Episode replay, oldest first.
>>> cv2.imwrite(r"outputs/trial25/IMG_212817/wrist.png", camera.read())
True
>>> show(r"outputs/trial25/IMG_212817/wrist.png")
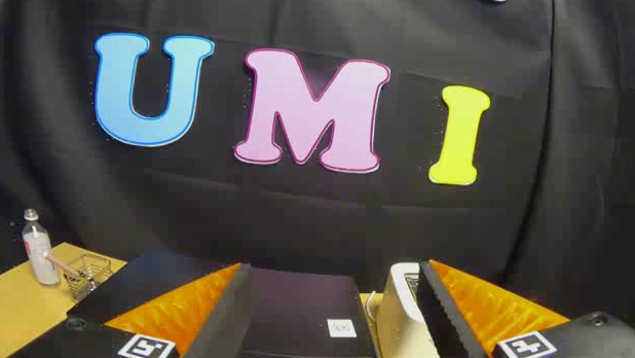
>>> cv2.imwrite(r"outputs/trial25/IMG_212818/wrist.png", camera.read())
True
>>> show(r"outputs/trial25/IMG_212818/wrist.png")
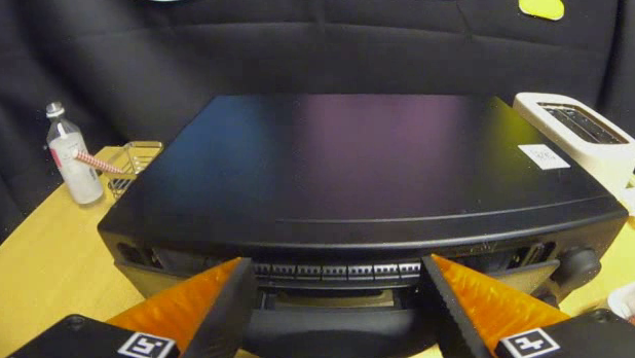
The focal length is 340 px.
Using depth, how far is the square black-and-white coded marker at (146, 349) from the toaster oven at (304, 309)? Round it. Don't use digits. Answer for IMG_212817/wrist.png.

Thirty-three centimetres

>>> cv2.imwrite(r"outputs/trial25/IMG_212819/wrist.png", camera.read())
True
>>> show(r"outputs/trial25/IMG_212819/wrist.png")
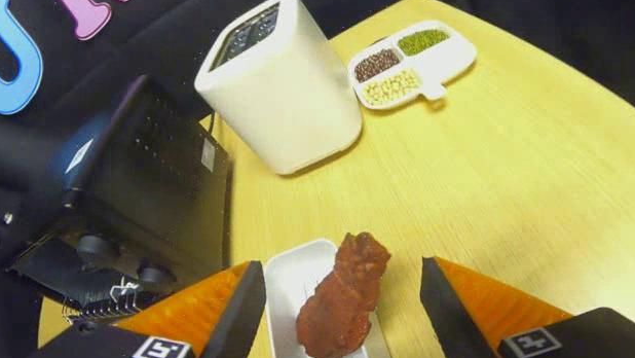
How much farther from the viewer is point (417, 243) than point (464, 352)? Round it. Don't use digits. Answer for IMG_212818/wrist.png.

Seven centimetres

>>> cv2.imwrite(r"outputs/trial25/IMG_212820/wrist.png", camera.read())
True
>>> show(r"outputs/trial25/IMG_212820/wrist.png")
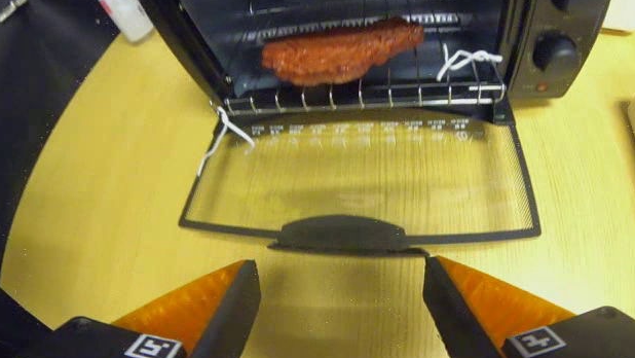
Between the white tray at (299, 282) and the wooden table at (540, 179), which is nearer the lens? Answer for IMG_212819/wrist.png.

The wooden table

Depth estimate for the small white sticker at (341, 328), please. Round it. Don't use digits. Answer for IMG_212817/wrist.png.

Thirty-three centimetres

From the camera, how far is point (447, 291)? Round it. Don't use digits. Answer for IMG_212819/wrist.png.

Eleven centimetres

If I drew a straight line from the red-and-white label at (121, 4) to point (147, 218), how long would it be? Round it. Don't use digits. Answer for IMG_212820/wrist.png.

Forty-one centimetres

